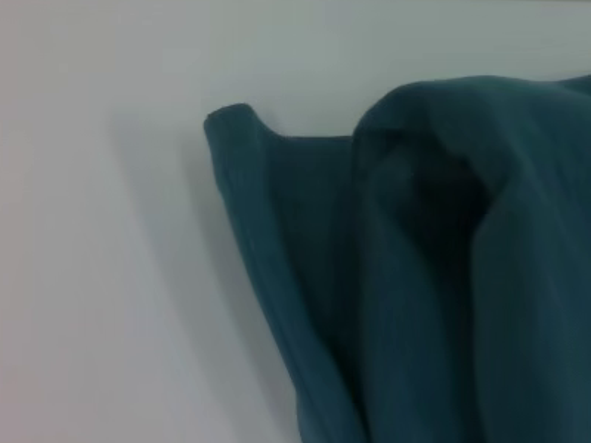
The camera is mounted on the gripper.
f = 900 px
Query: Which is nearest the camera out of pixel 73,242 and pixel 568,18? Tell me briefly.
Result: Between pixel 568,18 and pixel 73,242, the nearer to the camera turns out to be pixel 73,242.
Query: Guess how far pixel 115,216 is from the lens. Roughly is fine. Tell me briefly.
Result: From the lens, pixel 115,216 is about 9 in away.
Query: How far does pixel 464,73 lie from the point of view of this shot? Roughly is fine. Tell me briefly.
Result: In camera coordinates, pixel 464,73 has a depth of 12 in.
